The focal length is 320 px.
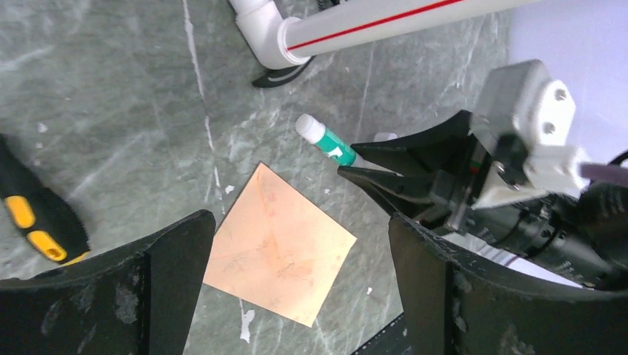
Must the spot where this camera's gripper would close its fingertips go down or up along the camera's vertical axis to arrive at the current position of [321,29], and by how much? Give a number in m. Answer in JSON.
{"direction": "up", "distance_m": 0.111}

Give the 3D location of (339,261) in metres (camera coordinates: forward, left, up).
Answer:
(0.370, -0.030, -0.095)

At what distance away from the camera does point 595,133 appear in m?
0.575

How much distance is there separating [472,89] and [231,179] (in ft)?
1.445

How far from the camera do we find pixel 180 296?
0.112 metres

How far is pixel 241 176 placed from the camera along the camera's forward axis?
10.96 inches

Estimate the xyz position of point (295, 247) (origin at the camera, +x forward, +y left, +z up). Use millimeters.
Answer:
(324, 18, -69)

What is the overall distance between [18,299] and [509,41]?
737mm

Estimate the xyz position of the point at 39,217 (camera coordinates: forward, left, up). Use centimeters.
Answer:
(17.6, 15.3, -2.1)

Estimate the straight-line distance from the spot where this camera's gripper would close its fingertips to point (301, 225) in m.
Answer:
0.178

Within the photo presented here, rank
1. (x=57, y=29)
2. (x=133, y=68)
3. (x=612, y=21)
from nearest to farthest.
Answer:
(x=57, y=29), (x=133, y=68), (x=612, y=21)

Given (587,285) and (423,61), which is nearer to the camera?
(587,285)

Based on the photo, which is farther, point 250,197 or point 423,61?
point 423,61

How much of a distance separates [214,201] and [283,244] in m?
0.084

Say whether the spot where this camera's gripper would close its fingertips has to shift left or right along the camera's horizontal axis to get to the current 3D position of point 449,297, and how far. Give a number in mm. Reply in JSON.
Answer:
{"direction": "right", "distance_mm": 42}

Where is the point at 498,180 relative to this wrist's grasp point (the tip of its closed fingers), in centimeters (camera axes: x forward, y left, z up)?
(3.2, -11.2, 1.7)

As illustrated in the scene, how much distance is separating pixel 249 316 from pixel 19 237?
18.7 centimetres

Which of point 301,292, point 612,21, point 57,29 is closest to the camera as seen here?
point 57,29

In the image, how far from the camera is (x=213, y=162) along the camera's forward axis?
260mm

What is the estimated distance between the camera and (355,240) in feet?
1.248

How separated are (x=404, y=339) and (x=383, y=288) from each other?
0.115 meters

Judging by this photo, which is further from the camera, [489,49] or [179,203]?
[489,49]

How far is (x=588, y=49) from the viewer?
0.556 m

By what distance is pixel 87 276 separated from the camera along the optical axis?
0.239 ft

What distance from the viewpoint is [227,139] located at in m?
0.265

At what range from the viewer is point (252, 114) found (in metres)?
0.277

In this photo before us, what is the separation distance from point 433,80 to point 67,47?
413mm
